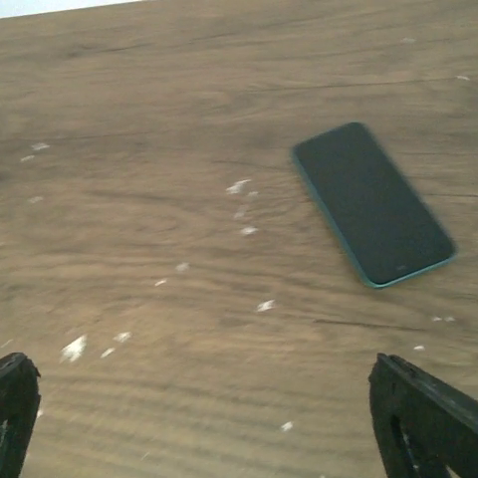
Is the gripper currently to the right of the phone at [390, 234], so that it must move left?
No.
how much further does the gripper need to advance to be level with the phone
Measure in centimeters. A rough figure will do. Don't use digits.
Twenty centimetres.
